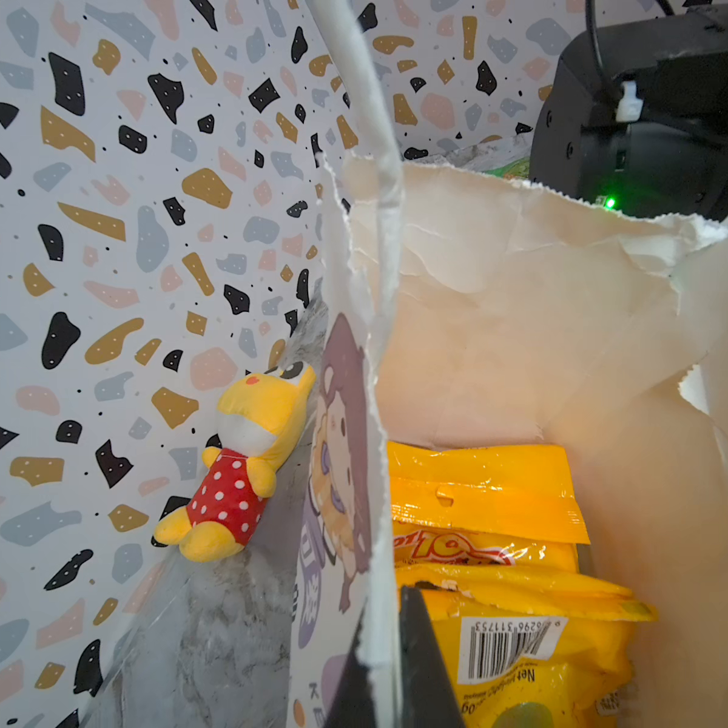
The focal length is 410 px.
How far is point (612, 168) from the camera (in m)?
0.148
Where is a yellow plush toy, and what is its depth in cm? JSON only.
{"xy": [264, 400], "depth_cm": 40.9}
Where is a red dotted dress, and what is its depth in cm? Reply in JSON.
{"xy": [228, 504], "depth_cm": 38.7}
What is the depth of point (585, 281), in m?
0.153
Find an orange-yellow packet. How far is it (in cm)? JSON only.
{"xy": [531, 628], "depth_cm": 16.5}
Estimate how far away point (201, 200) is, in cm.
49.2
